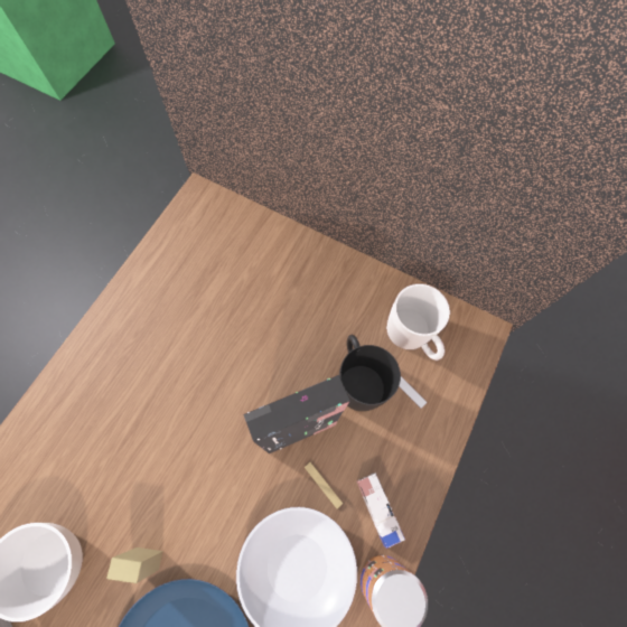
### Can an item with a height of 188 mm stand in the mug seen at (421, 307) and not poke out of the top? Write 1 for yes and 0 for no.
0

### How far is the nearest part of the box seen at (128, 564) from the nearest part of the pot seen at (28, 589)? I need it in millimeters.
Roughly 59 mm

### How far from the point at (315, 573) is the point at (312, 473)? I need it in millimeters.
Roughly 134 mm

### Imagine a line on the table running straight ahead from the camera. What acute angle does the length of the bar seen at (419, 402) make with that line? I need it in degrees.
Roughly 47 degrees

